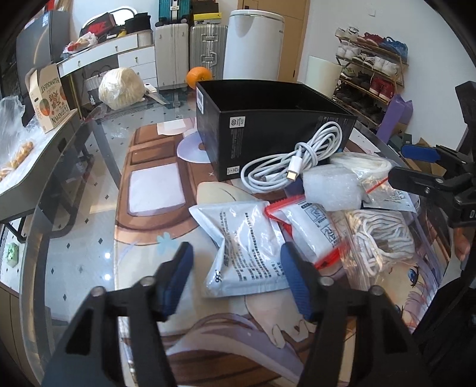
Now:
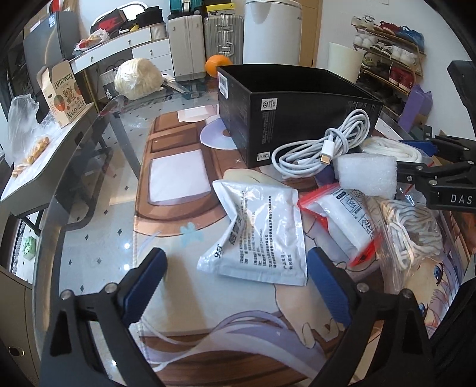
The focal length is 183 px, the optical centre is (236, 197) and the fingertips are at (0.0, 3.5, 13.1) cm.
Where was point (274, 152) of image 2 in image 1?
[243, 169]
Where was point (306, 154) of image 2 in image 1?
[274, 169]
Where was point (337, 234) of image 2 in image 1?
[300, 240]
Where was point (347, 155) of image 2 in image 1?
[314, 170]
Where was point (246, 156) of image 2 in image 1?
[216, 170]
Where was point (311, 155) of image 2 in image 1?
[280, 169]
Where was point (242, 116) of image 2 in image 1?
[213, 133]
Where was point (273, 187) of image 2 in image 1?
[247, 204]
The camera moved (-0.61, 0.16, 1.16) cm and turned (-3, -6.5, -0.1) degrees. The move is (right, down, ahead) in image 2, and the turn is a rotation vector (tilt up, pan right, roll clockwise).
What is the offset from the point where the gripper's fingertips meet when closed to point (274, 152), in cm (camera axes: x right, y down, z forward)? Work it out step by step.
Match in image 1: (243, 169)
Lens distortion: small
Without the rotation = (243, 169) rotated by (3, 6.5, 0.1) degrees = (264, 159)
Shift in x = 264 - 274 = -10 px
Pixels from centre = 264 - 236 = 28 px
Depth = (focal length * move right - pixels from centre * move ahead) / shift = (183 * (-0.61) - 28 * 1.16) / (-10) = (-111.63 - 32.48) / (-10) = -144.11 / (-10) = 14.4 cm
Right of the camera ≈ 3.1 cm
Down from the camera ≈ -3.7 cm
From the fingertips = (right, down, depth) - fingertips = (3.1, -3.7, 14.4) - (0.0, 3.5, 13.1) = (3.1, -7.2, 1.3) cm
If I closed now, would that point be between the fingertips? no
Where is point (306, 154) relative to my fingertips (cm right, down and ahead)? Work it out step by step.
Match in image 1: (274, 169)
Lens distortion: small
Without the rotation = (274, 169) rotated by (3, 6.5, 0.1) degrees = (297, 158)
Shift in x = 297 - 306 = -9 px, too small to triangulate
Depth by eye ≈ 14.6 cm
Right of the camera ≈ 5.9 cm
Down from the camera ≈ -3.7 cm
From the fingertips = (right, down, depth) - fingertips = (5.9, -3.7, 14.6) - (0.0, 3.5, 13.1) = (5.9, -7.2, 1.5) cm
If I closed now, would that point be between the fingertips? no
